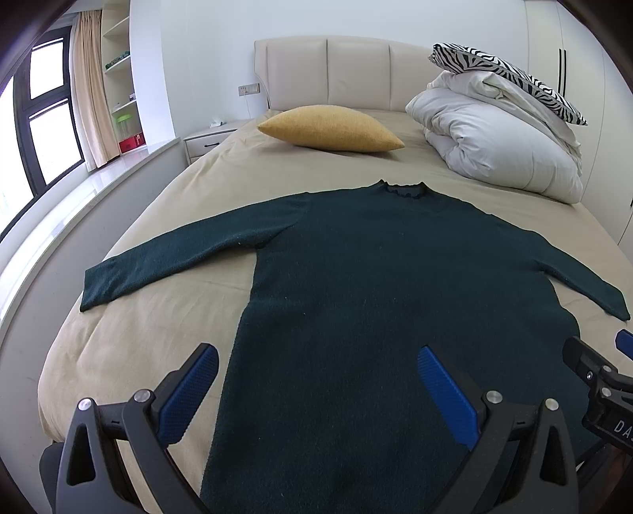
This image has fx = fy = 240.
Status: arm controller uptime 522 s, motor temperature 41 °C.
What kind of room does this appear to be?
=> It appears to be a bedroom with a window along one side.
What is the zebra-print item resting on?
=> The folded white bedding
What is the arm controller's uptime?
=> 522 s
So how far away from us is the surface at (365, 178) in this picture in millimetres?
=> 494 millimetres.
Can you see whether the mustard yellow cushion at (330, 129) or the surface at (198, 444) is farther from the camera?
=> The mustard yellow cushion at (330, 129).
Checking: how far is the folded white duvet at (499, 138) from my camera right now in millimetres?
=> 442 millimetres.
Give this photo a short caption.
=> Robot grippers above a spread-out garment
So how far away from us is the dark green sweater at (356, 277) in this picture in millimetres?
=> 281 millimetres.
